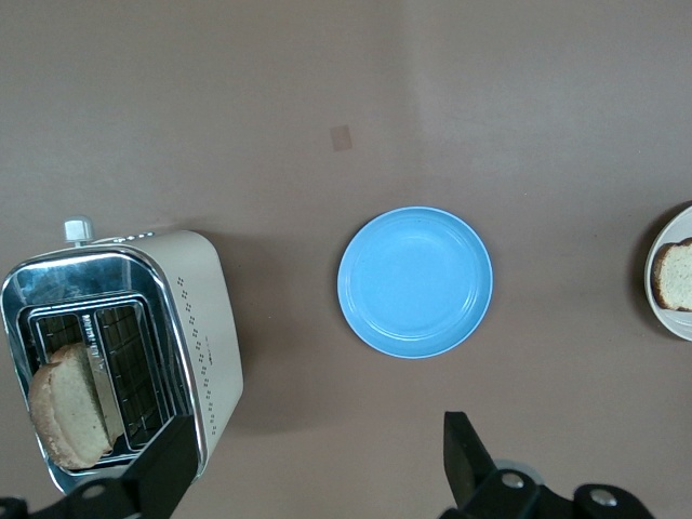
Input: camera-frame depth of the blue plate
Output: Approximately 550 mm.
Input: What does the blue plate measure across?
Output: Approximately 198 mm.
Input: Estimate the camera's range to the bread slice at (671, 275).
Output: Approximately 540 mm.
